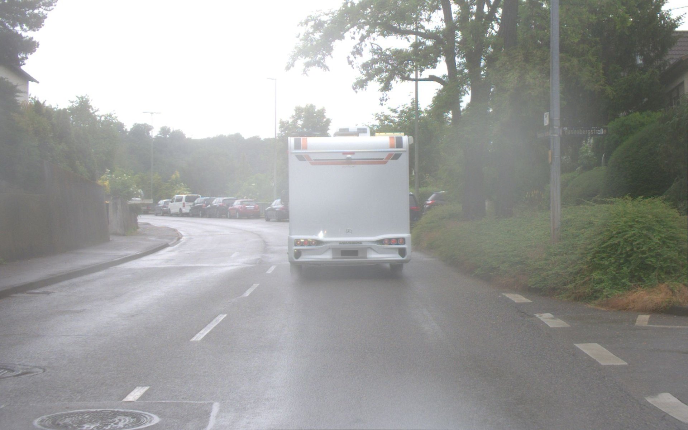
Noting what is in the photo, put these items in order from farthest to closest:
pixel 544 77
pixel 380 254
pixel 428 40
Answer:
pixel 428 40, pixel 544 77, pixel 380 254

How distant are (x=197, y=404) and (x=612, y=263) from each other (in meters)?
9.52

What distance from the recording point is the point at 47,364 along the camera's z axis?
11.3 metres

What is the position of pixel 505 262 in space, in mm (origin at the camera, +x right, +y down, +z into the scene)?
(2751, 867, 20643)

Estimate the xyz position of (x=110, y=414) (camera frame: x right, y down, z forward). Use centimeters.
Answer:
(-162, 142, 860)

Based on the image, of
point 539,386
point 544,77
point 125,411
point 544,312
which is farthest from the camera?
point 544,77

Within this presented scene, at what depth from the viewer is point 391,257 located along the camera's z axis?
71.4 ft

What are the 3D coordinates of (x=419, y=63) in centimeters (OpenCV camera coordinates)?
(245, -458, 3854)

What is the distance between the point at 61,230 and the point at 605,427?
81.8 feet

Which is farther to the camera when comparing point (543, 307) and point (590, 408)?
point (543, 307)

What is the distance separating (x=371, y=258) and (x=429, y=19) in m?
12.4

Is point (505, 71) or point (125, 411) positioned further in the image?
point (505, 71)

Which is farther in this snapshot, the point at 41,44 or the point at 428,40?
the point at 428,40

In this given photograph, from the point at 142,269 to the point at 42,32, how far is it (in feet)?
18.5

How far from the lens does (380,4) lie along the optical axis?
36.7 metres

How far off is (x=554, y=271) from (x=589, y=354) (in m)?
6.43

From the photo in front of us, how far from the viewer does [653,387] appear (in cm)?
1012

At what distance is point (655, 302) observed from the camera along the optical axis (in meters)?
16.1

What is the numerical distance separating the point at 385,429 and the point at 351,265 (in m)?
13.6

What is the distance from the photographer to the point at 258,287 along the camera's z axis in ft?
67.4

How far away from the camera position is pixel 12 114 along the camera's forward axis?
97.9 feet

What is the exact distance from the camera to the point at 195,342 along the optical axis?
42.3 feet

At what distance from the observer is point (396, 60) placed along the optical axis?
38.2 m
